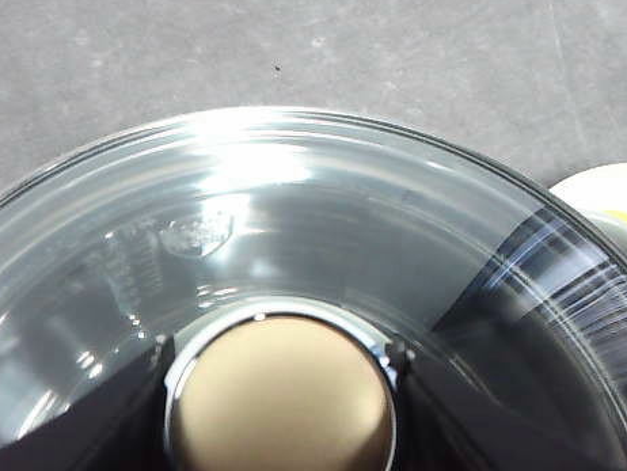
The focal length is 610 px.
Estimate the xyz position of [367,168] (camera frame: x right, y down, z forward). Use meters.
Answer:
(0.017, -0.022, 0.202)

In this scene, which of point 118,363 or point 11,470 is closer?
point 11,470

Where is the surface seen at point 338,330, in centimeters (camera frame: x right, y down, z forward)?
(0.4, 1.7, 11.0)

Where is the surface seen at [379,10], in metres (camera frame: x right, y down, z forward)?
(0.050, -0.172, 0.474)

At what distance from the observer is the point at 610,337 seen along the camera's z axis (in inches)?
7.47

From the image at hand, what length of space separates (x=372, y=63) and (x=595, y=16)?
188 mm

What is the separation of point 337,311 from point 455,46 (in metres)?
0.386

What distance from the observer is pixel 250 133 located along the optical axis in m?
0.199

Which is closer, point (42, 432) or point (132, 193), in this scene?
point (42, 432)

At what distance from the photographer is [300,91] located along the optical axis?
42.2cm

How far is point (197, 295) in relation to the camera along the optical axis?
0.682 feet

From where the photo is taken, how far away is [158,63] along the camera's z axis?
0.424 meters

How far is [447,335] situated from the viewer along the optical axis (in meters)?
0.206

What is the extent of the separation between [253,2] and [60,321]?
34.4cm

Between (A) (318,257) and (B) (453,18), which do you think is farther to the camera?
(B) (453,18)

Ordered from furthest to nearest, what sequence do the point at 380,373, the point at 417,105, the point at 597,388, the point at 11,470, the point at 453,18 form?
the point at 453,18
the point at 417,105
the point at 597,388
the point at 380,373
the point at 11,470

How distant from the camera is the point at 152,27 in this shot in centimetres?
44.3

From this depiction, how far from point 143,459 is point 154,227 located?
105 millimetres

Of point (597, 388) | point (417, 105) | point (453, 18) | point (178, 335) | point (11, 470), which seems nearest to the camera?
point (11, 470)

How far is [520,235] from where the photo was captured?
7.77 inches

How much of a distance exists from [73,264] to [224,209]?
5.1 cm

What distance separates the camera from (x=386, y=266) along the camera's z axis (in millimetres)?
206

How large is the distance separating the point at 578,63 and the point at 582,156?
90 millimetres
